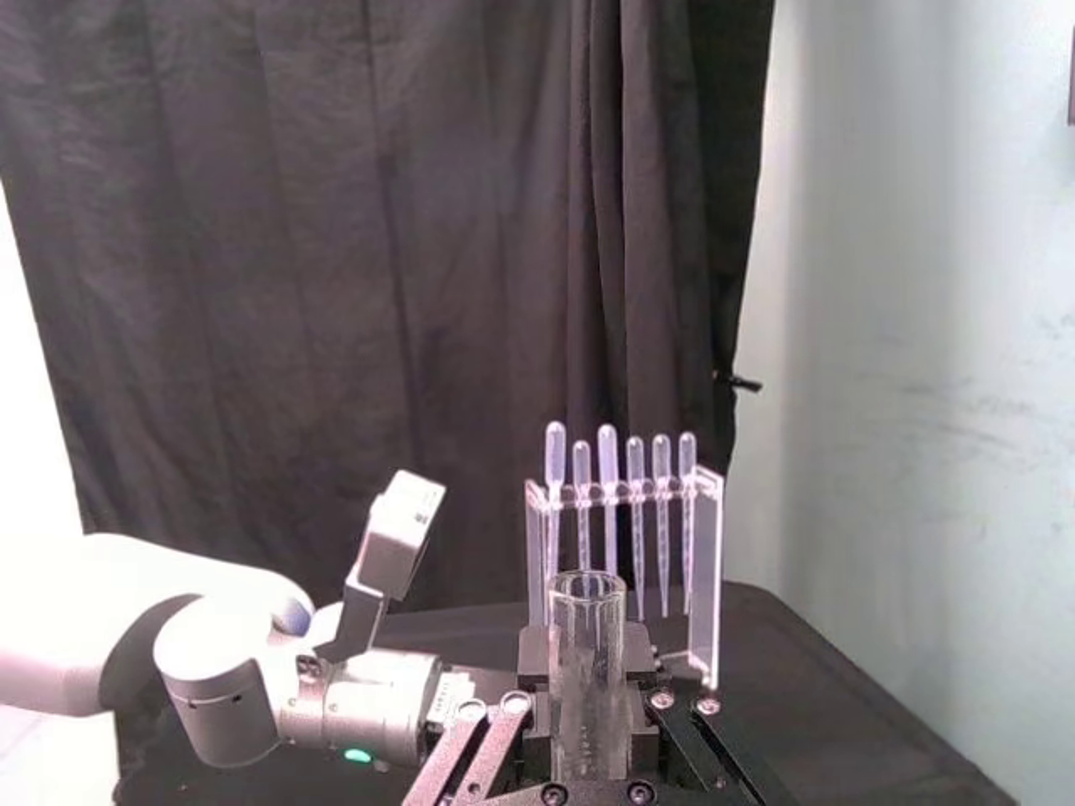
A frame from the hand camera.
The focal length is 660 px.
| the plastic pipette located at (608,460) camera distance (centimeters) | 53.8 |
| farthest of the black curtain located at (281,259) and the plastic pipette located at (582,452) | black curtain |
